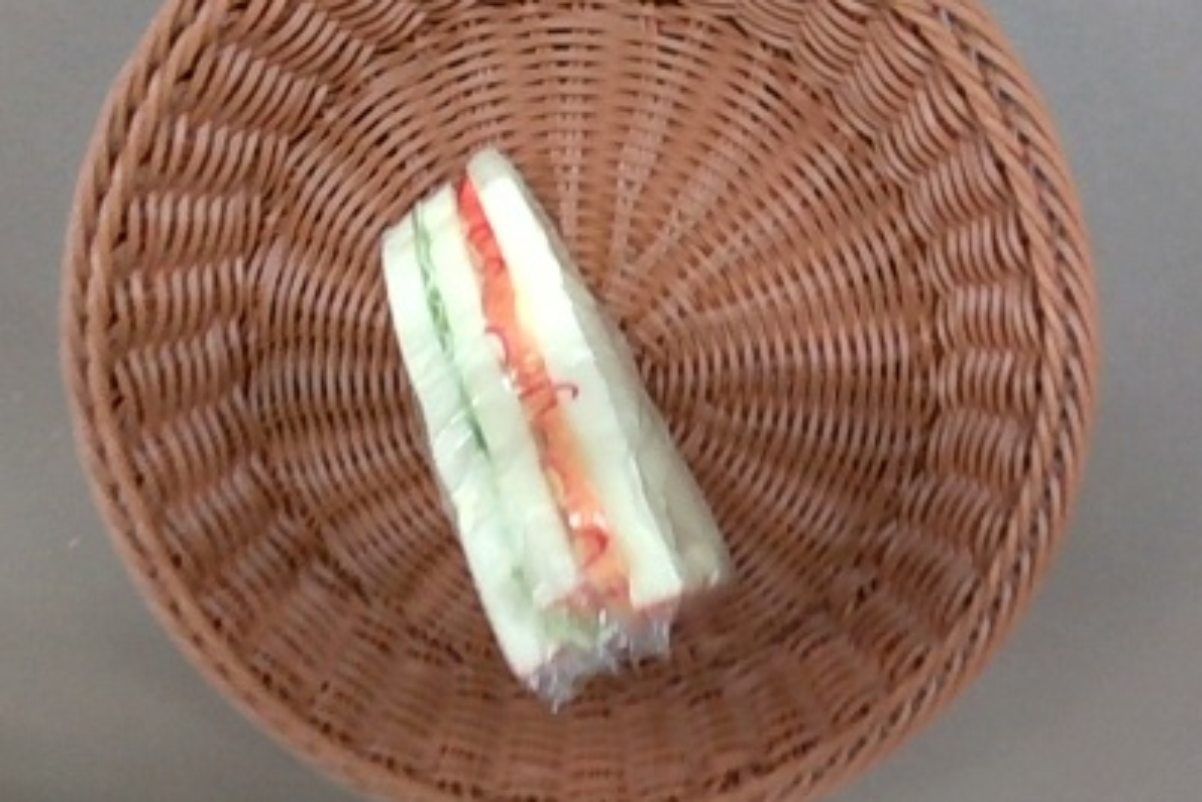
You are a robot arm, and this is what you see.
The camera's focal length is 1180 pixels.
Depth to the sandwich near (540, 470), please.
roughly 29.0 centimeters
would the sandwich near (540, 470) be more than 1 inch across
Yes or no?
yes
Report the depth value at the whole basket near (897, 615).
roughly 37.1 centimeters
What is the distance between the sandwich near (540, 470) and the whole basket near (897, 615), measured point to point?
roughly 13.8 centimeters
